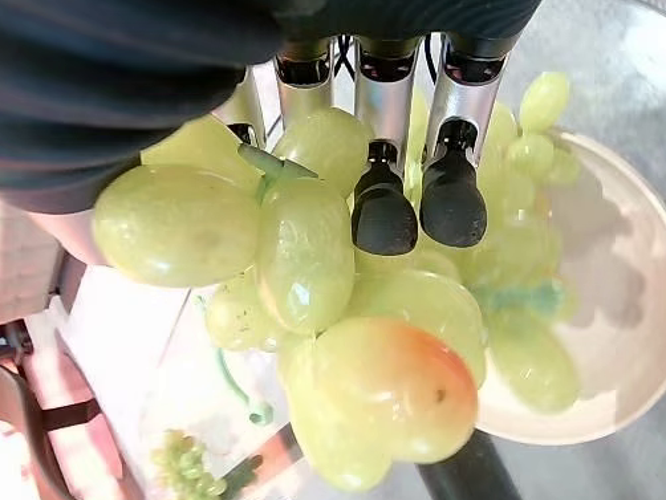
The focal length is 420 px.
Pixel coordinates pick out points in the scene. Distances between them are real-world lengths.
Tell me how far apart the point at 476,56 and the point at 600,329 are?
184mm

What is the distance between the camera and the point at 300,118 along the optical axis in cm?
12.1

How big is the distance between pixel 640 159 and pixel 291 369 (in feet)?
1.99

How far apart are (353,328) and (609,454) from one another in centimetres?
72.8

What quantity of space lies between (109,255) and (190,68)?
3.5 cm

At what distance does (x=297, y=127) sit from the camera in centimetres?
11.5

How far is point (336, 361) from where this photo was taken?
84 mm

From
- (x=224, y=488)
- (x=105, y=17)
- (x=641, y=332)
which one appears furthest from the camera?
(x=224, y=488)

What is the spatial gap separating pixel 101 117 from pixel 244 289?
4.7cm

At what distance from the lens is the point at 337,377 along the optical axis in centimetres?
8.3

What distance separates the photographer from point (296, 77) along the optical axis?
0.12m

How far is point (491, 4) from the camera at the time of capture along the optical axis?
2.72 inches

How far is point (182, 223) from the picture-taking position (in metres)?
0.07

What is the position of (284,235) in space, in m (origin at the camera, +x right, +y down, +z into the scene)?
(-0.009, -0.003, 0.078)

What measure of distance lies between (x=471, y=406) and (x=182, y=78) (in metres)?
0.08

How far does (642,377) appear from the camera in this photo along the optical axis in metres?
0.20

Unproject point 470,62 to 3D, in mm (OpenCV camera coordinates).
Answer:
(34, -46, 105)

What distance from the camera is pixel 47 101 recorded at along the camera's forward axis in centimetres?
4.5

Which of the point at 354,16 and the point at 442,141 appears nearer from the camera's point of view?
the point at 354,16

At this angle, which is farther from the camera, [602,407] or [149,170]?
[602,407]

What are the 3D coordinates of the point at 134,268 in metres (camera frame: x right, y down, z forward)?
(-0.033, 0.003, 0.070)

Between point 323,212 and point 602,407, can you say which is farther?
point 602,407

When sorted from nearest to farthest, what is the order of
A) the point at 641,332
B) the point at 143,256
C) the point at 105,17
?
1. the point at 105,17
2. the point at 143,256
3. the point at 641,332
